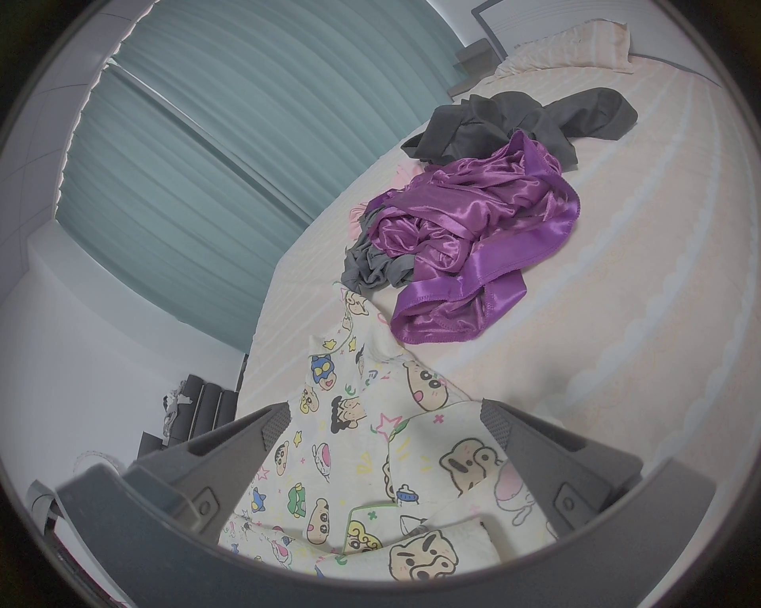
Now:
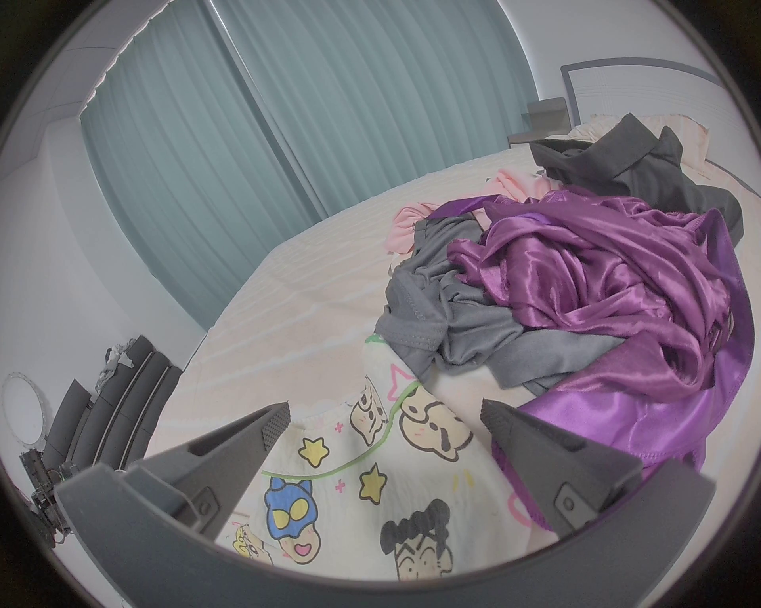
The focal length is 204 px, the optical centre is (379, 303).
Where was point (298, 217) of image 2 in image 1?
[287, 229]
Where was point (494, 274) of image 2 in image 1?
[379, 241]
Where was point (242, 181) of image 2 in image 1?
[230, 216]
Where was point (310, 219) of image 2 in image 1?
[299, 227]
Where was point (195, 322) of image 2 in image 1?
[232, 347]
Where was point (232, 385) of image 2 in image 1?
[284, 349]
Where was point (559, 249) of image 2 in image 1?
[401, 219]
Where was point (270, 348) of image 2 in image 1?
[301, 320]
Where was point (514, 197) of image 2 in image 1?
[407, 183]
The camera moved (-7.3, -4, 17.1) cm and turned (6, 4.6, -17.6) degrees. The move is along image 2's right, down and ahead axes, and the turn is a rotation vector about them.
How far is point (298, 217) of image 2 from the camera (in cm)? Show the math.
In image 1: (287, 229)
Lens distortion: too large to triangulate
Depth ≈ 121.8 cm
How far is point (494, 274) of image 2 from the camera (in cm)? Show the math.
In image 1: (379, 241)
Lens distortion: too large to triangulate
Depth ≈ 11.5 cm
